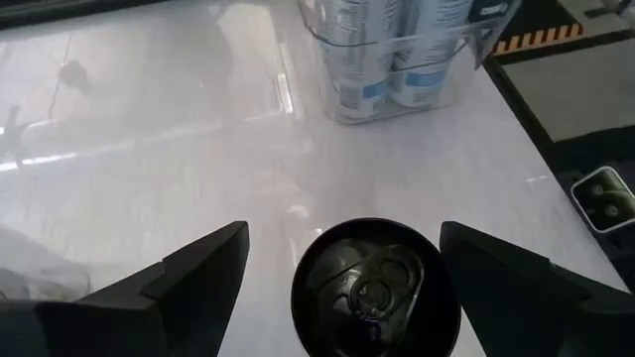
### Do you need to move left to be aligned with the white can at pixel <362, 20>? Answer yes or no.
no

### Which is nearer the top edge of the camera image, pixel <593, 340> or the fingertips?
the fingertips

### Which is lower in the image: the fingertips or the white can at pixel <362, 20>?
the fingertips

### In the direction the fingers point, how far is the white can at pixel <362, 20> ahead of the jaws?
156 mm

